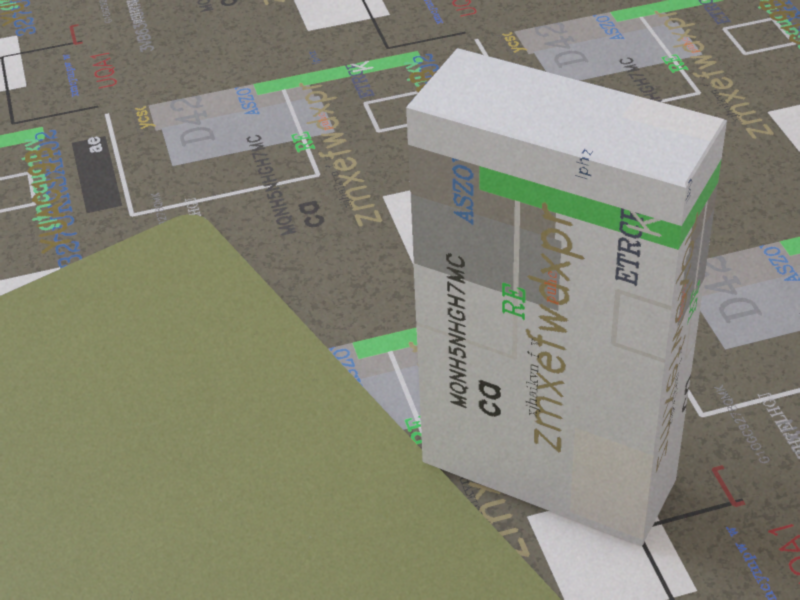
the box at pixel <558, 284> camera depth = 0.479 m
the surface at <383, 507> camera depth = 0.567 m
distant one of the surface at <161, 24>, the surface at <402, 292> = The surface at <161, 24>
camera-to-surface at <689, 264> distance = 0.466 m
